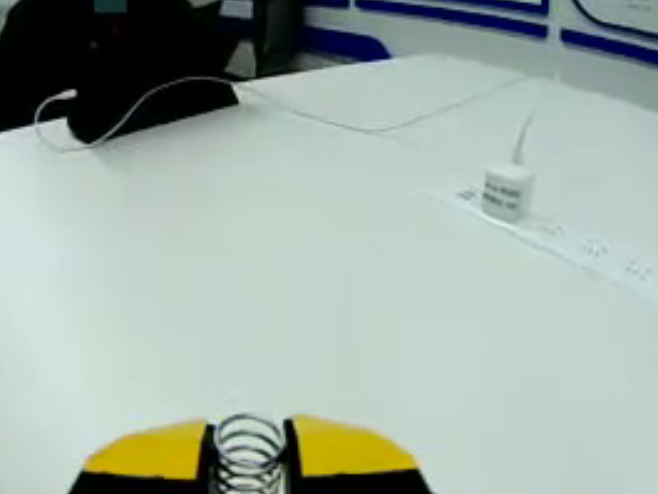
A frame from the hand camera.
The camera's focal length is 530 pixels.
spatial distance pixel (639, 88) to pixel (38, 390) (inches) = 86.1
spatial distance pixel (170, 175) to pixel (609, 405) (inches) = 16.2
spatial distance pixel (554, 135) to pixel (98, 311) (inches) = 22.8
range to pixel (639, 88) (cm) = 176.2
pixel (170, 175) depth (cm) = 47.5
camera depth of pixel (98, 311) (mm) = 292
